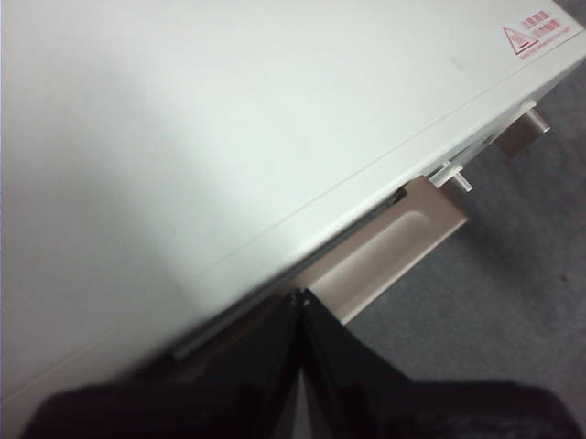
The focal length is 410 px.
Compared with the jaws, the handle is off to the right.
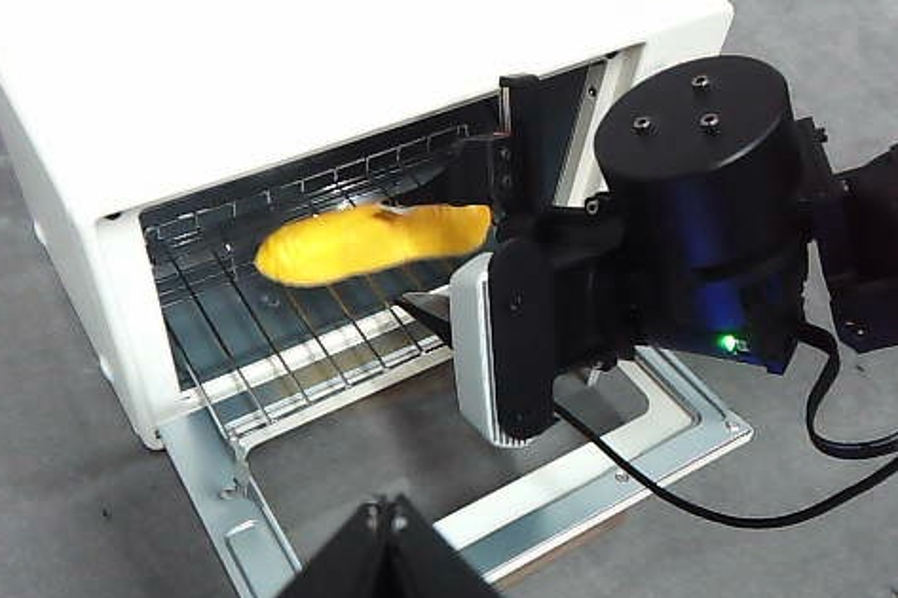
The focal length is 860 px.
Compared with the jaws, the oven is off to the left.
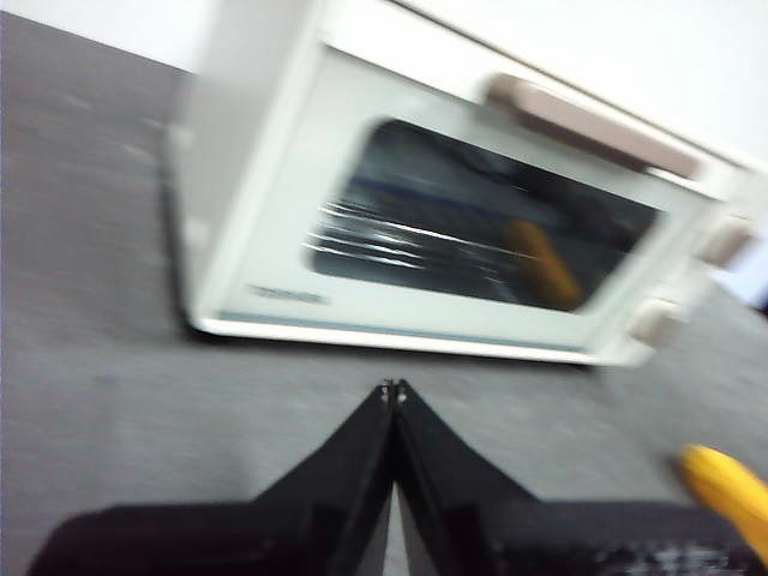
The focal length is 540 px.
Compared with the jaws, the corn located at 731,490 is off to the right.
